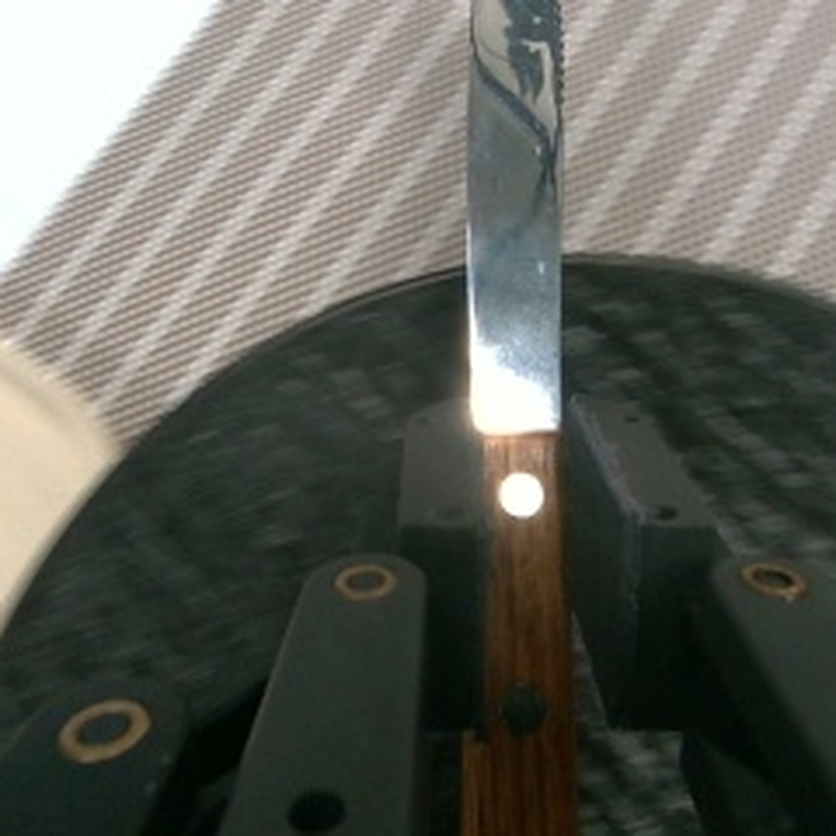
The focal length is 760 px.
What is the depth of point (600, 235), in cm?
15.6
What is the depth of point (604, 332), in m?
0.13
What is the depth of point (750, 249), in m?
0.15
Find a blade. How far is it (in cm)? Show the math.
Location: (499, 172)
Opposite edges: (470, 217), (557, 218)
Span in the image = sqrt((557 - 470)^2 + (218 - 217)^2) = 87 px
Physical span ≈ 1.1 cm
Depth = focal length * physical span / span in the image = 760 * 1.1 / 87 = 9.6 cm
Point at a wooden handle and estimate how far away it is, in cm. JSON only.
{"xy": [520, 761], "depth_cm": 8.7}
